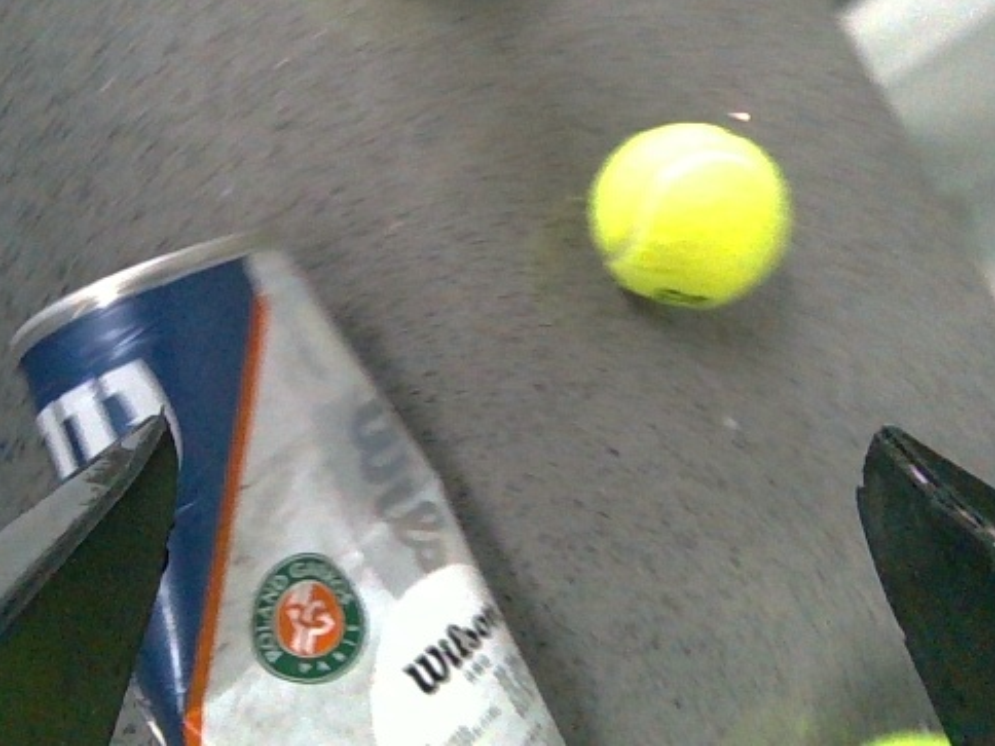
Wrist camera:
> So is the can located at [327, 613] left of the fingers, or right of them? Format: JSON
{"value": "left"}
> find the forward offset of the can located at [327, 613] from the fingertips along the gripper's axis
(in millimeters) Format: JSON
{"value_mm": 47}
